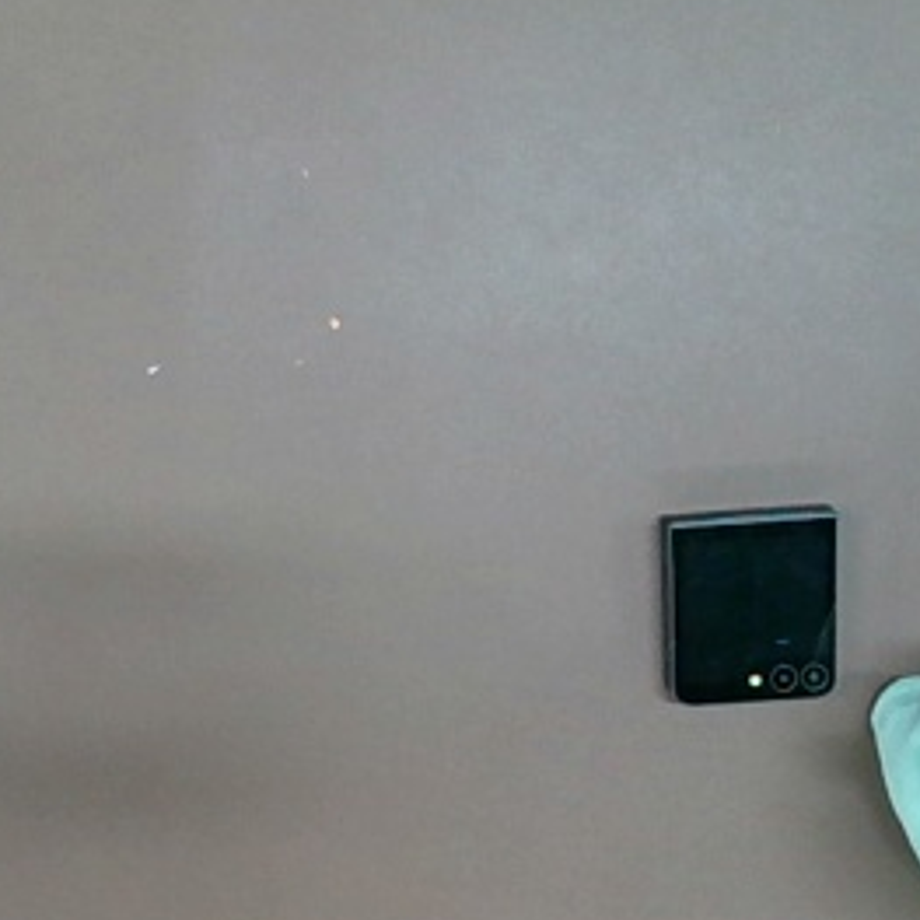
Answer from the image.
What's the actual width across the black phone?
7.3 cm

